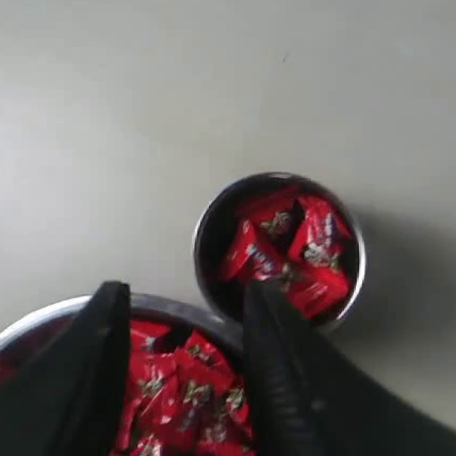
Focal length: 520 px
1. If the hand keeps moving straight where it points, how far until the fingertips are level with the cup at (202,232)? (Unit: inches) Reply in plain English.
Ignoring sideways offset, the cup at (202,232) is ahead of the fingertips along the tool axis by 3.5 in.
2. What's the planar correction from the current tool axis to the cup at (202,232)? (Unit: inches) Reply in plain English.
To line the gripper up with the cup at (202,232) in its own frame, it should move 0.3 in to the right and 0.9 in down.
